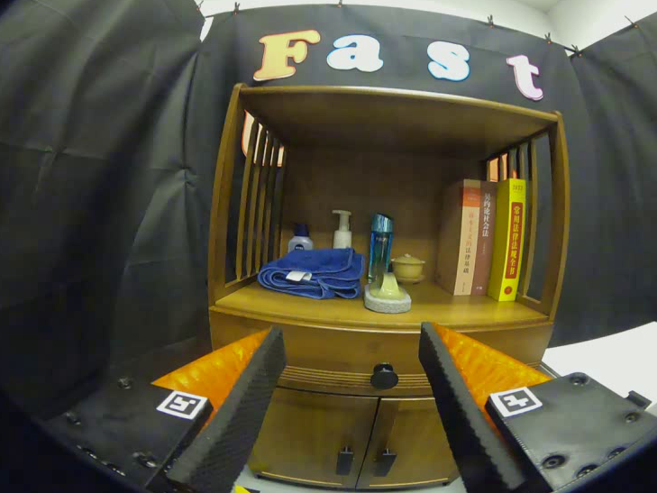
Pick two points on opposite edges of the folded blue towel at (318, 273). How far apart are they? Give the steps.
Actual span ~ 21.1 cm
Edge pixels: (257, 273), (363, 273)
Span in pixels = 363 - 257 = 106 px
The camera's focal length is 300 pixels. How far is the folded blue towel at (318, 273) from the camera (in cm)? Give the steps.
Distance from the camera = focal length * actual span / span in pixels = 300 * 21.1 / 106 = 59.7 cm
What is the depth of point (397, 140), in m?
0.687
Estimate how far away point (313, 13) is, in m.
1.273
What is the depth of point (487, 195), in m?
0.603
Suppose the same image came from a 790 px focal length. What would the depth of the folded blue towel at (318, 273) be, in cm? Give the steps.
Distance from the camera = focal length * actual span / span in pixels = 790 * 21.1 / 106 = 157.3 cm
